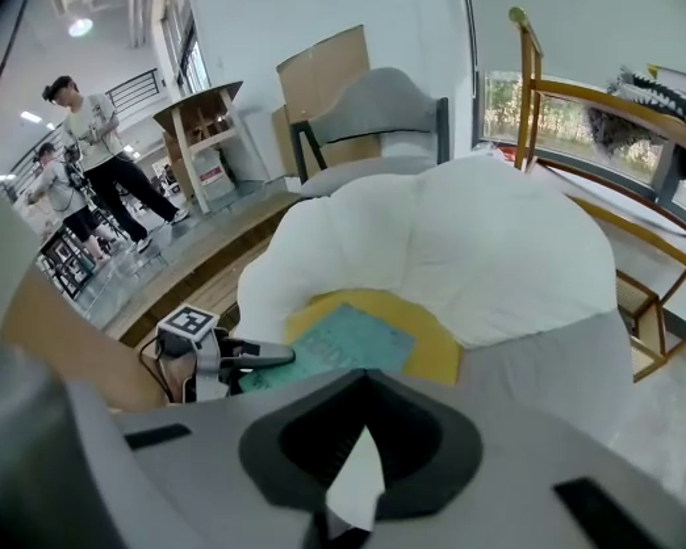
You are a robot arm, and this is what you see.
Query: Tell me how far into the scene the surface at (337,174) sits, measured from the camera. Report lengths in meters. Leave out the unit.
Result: 0.619
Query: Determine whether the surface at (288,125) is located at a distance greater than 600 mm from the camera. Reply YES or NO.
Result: YES.
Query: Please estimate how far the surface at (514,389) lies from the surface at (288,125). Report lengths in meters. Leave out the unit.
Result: 1.613
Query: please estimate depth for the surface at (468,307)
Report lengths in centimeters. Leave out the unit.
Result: 36.0
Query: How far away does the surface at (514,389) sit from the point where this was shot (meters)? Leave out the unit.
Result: 0.238
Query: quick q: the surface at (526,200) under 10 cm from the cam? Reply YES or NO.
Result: NO.
